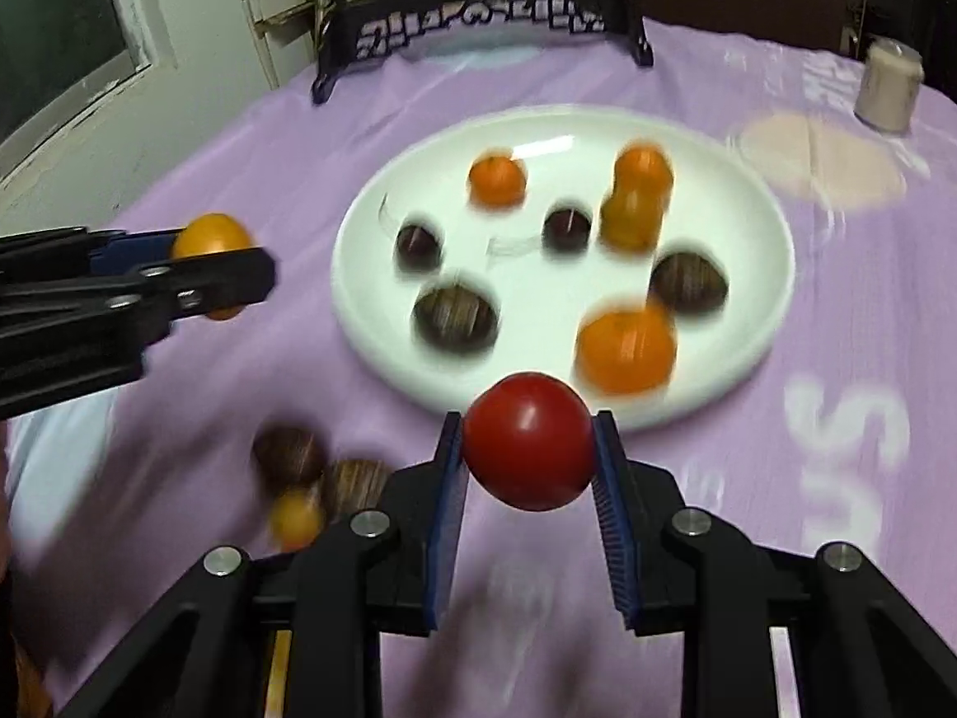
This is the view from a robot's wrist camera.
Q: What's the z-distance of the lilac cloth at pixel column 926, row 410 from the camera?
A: The depth is 202 mm.
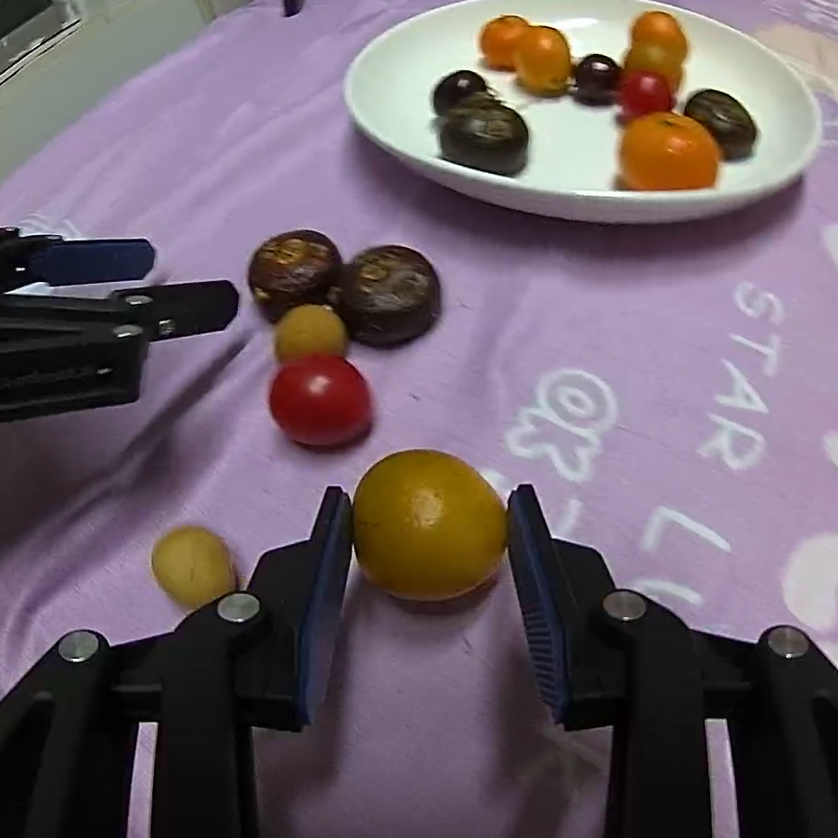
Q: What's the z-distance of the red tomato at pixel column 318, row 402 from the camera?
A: The depth is 162 mm.
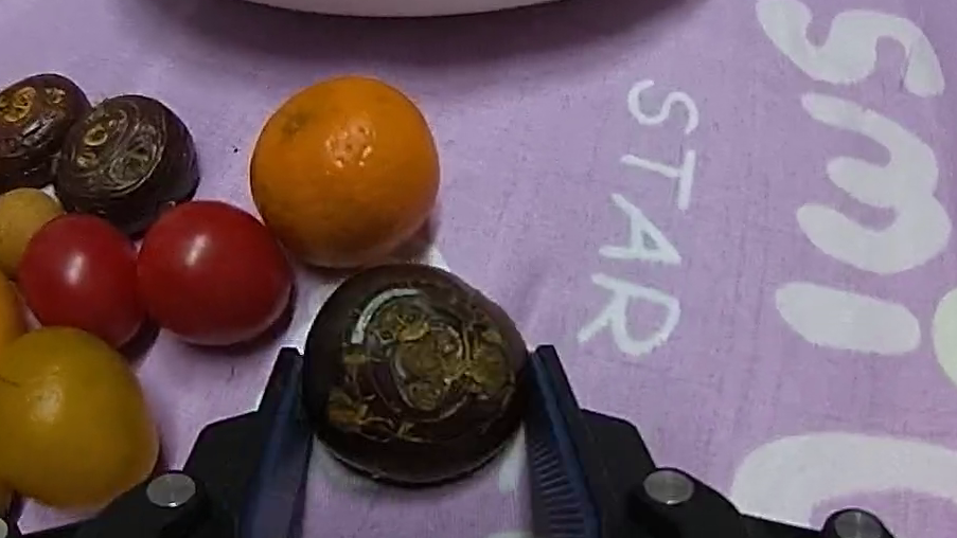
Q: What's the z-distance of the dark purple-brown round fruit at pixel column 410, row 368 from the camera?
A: The depth is 105 mm.
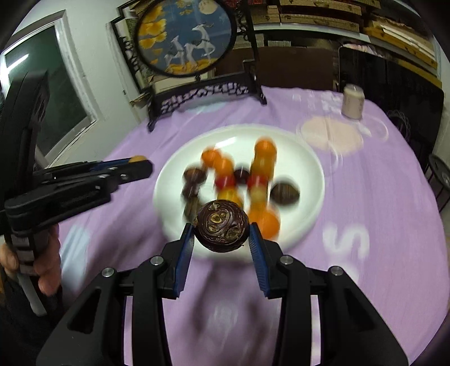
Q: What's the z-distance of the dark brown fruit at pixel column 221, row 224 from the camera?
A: The depth is 112 mm.
